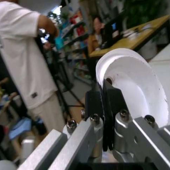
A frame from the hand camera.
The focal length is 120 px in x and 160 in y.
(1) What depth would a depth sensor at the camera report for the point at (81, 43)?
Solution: 293 centimeters
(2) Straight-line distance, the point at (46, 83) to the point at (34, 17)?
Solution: 41 centimeters
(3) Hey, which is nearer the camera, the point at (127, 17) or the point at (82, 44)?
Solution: the point at (127, 17)
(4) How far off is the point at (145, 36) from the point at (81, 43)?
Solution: 189 centimeters
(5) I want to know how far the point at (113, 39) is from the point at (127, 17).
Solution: 110 centimeters
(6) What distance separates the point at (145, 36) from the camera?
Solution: 125 centimeters
